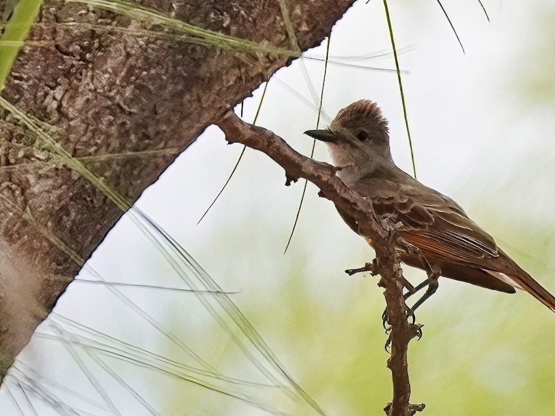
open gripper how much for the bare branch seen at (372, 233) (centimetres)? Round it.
Approximately 1 cm.

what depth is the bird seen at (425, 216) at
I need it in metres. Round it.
Approximately 0.59 m.

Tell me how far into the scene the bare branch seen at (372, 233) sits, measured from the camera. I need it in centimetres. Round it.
Approximately 47 cm.

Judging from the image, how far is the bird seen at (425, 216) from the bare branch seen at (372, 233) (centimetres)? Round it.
Approximately 12 cm.

